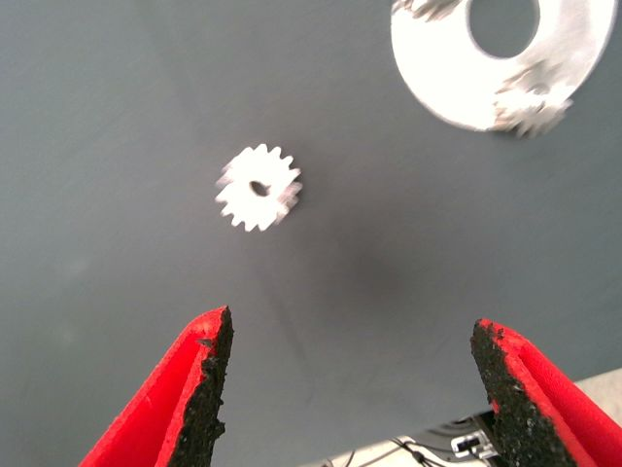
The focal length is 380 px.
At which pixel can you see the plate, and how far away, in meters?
(457, 88), 0.258 meters

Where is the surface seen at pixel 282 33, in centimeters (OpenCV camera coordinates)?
(-2.4, -13.8, 25.5)

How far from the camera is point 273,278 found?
304 millimetres

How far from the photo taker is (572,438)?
0.203ft

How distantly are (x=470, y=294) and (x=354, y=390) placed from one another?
0.130 m

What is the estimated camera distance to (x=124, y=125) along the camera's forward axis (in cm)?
27.1

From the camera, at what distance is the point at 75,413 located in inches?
13.38

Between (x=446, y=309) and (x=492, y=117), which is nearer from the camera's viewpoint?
(x=492, y=117)

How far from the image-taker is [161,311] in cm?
31.1

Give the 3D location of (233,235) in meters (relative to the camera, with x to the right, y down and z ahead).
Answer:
(-0.064, -0.002, 0.293)

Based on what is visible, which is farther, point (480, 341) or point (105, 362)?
point (105, 362)

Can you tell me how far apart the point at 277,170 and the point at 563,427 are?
0.755 ft

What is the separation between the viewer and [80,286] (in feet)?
1.007

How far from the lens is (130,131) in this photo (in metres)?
0.272

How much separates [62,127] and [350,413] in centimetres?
32.7

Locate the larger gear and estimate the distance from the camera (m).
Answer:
[259,187], 0.265 m

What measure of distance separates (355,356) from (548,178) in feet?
0.678

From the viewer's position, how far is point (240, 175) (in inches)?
10.06

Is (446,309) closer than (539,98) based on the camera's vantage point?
No
